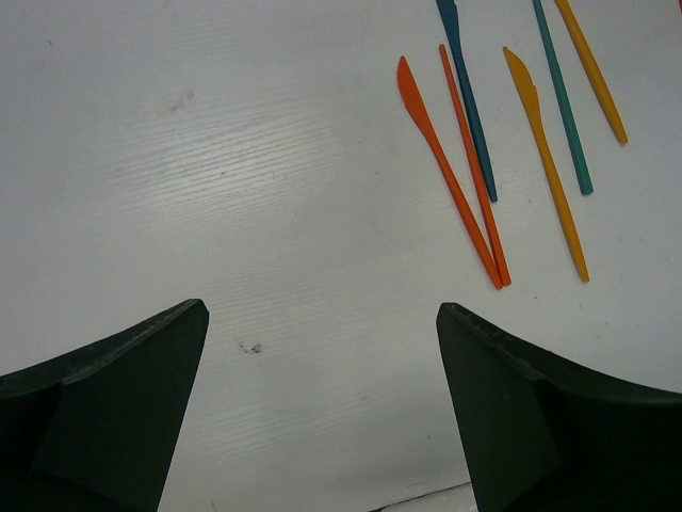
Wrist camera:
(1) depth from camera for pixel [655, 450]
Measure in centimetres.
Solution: 5.1 centimetres
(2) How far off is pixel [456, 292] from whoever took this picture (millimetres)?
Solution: 307 millimetres
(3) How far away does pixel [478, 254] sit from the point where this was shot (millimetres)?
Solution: 308 millimetres
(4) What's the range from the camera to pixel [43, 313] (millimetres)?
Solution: 291 millimetres
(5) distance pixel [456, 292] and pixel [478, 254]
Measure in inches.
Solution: 1.3 inches
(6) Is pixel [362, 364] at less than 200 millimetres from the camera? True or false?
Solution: false
